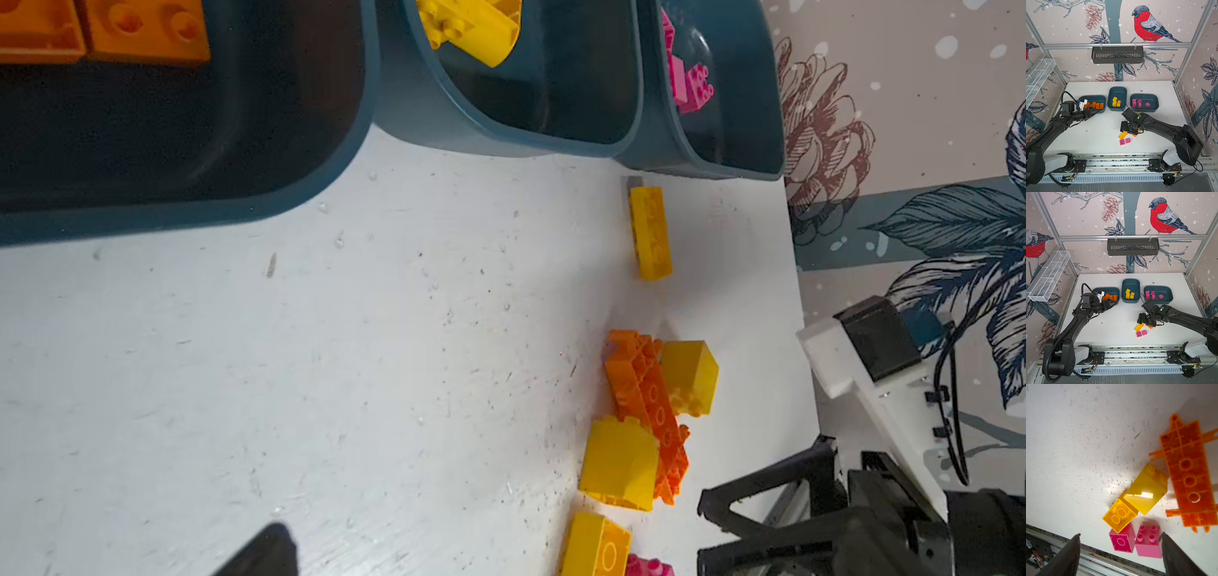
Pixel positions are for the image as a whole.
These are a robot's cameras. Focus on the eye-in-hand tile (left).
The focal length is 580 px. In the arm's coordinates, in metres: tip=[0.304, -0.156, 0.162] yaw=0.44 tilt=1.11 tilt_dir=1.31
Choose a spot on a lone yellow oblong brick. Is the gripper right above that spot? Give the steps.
Lone yellow oblong brick: pixel (649, 232)
Where the gripper would land: (176, 481)
Offset right in the image ~ 0.277 m
Offset up in the image ~ 0.131 m
Image right, in the arm's axes = (cos(yaw), sin(yaw)) = (cos(0.44), sin(0.44)) = (0.905, 0.426)
Image up, in the arm's axes = (-sin(yaw), cos(yaw)) = (-0.426, 0.905)
Move = offset right * image right + offset up * image up = 0.277 * (0.905, 0.426) + 0.131 * (-0.426, 0.905) = (0.195, 0.237) m
Target = tip + move = (0.304, -0.156) + (0.195, 0.237) = (0.499, 0.081) m
Length of the move = sqrt(0.195**2 + 0.237**2) = 0.307 m
Lined up (within 0.02 m)? 0.307 >= 0.02, so no
